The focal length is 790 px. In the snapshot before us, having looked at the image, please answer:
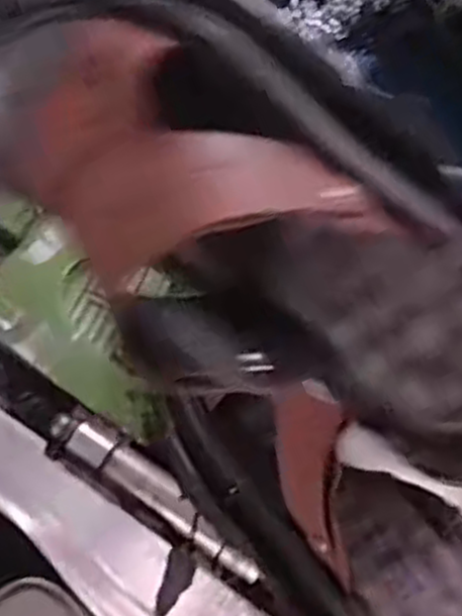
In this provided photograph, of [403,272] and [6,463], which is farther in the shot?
[6,463]

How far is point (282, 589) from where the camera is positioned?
1.408 ft

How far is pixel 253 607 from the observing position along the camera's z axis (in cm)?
44.5

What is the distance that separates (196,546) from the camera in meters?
0.456

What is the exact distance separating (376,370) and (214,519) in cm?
17.7

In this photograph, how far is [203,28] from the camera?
32.0 cm

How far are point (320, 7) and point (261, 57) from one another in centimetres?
62.5

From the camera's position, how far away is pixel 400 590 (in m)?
0.419

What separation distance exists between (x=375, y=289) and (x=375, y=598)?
0.189 meters

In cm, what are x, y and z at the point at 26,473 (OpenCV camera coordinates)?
(-11.8, 9.5, 47.4)

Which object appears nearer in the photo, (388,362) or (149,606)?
(388,362)

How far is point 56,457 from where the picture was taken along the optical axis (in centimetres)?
48.1

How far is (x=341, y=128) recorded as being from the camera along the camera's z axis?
30.6cm

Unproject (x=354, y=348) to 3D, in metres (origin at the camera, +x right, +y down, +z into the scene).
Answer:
(0.051, 0.017, 0.326)

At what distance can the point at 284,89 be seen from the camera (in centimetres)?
31.3

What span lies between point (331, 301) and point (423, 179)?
0.065 m

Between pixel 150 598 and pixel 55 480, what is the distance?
86 millimetres

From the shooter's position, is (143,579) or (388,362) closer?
(388,362)

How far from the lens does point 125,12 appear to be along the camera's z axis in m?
0.323

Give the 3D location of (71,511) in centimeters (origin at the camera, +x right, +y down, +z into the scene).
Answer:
(-8.9, 11.4, 45.9)
